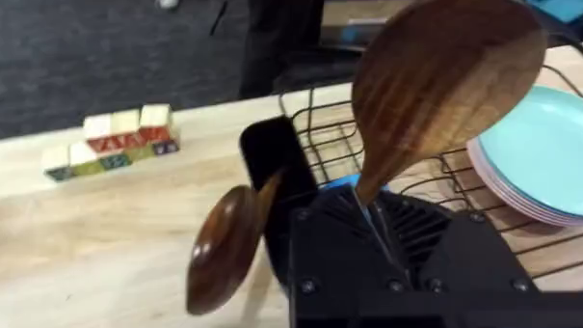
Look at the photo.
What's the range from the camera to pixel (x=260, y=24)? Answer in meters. 1.097 m.
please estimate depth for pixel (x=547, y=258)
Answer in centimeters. 39.5 cm.
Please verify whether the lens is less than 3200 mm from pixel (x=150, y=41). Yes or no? Yes.
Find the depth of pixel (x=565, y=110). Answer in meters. 0.441 m.
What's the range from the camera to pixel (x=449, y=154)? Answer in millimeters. 453 mm.
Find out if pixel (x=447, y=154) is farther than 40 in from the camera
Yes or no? No.
